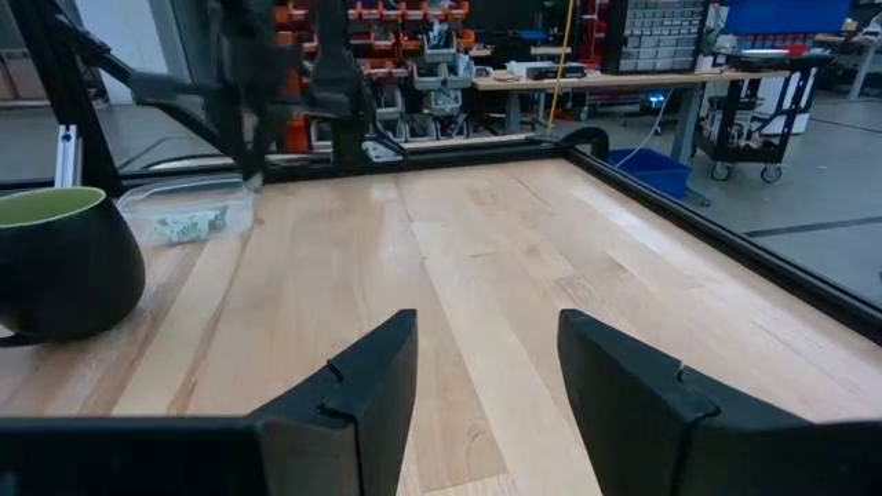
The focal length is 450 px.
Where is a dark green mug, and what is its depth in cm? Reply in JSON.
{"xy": [72, 261], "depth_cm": 32.0}
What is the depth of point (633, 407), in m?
0.071
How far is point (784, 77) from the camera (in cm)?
283.1
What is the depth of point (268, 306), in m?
0.392
